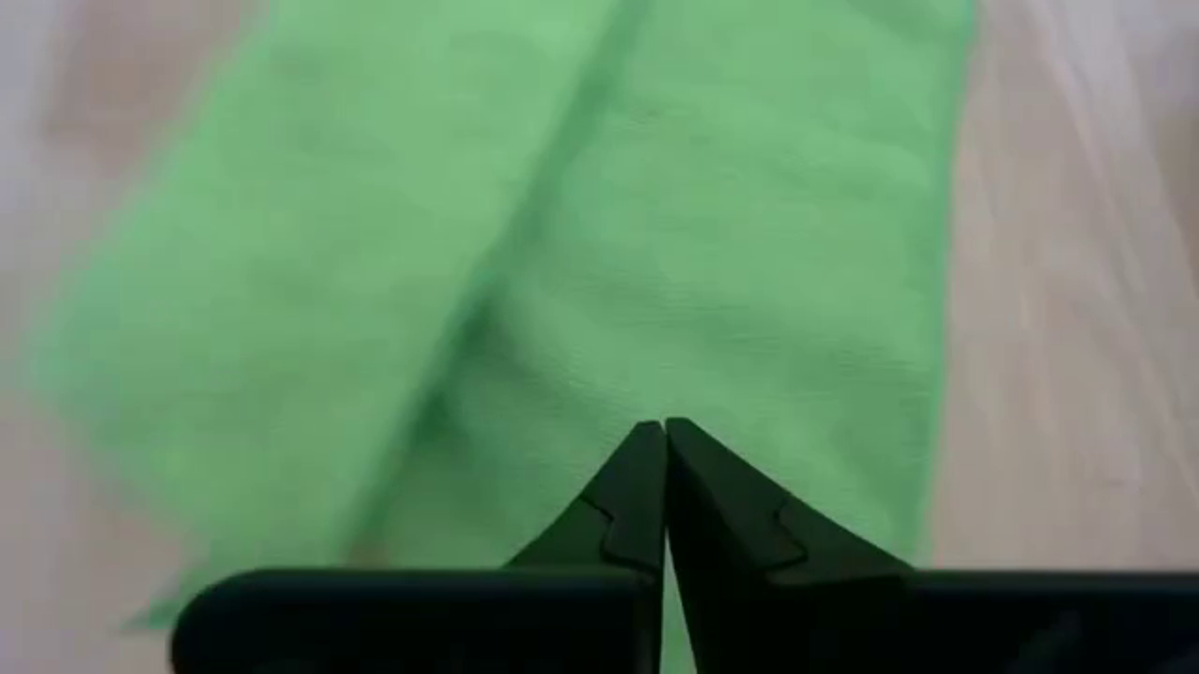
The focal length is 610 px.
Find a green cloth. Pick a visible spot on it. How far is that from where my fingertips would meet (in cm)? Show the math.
Where the fingertips would meet: pixel (660, 443), depth ≈ 10.9 cm
Green cloth: pixel (518, 223), depth ≈ 16.2 cm
Ahead = object depth - fingertip depth = 16.2 - 10.9 = 5.3 cm
Right of the fingertips ≈ -3.3 cm
Down from the fingertips ≈ -5.0 cm
Distance = sqrt(ahead^2 + right^2 + down^2) = sqrt(5.3^2 + (-3.3)^2 + (-5.0)^2) = 8.0 cm
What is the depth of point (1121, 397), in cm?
16.1
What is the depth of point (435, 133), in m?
0.168
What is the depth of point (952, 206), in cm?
17.5
